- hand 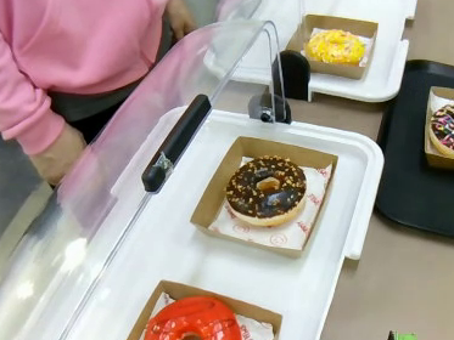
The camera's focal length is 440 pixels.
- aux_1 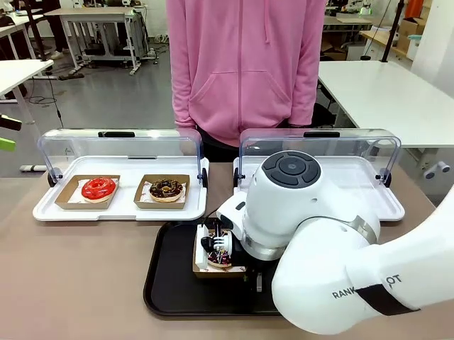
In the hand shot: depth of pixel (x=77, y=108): 0.642 m.
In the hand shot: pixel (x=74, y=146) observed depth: 0.628 m.
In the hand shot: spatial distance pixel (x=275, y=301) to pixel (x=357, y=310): 0.084 m.
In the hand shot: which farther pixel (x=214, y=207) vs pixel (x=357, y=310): Pixel (x=214, y=207).
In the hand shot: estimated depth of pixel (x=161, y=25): 0.690 m.
